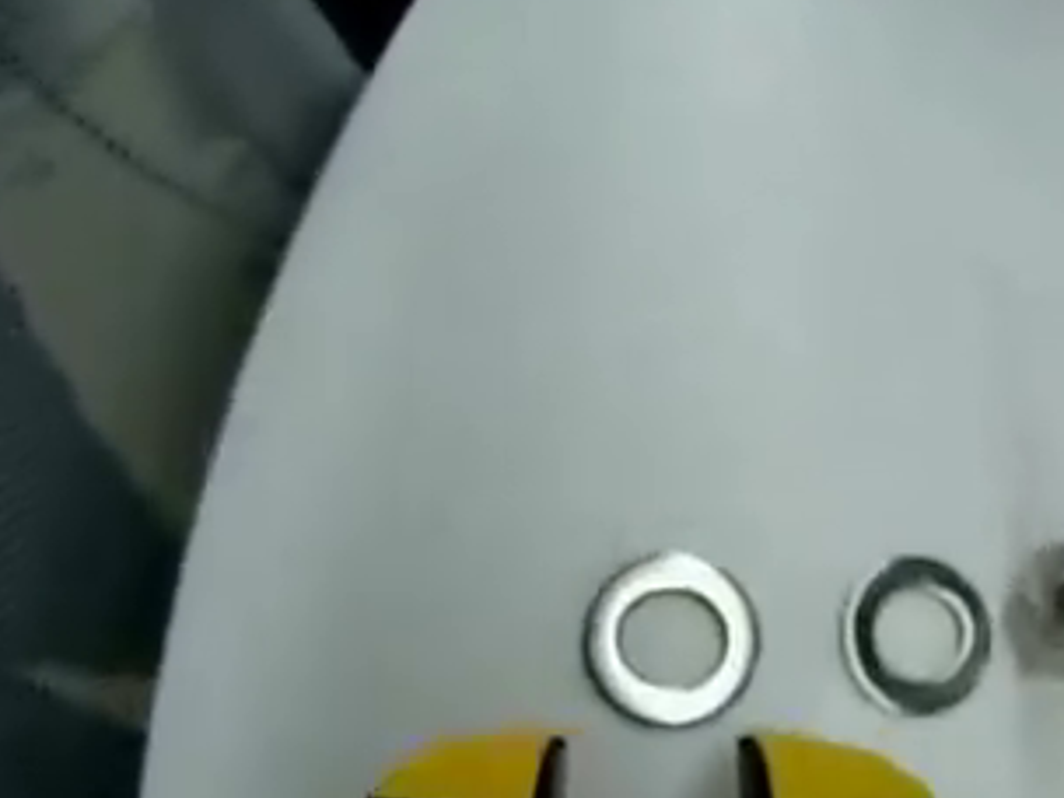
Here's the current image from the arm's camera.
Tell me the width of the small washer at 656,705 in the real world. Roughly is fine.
0.03m or so.

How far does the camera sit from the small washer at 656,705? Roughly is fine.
It's about 0.14m away.

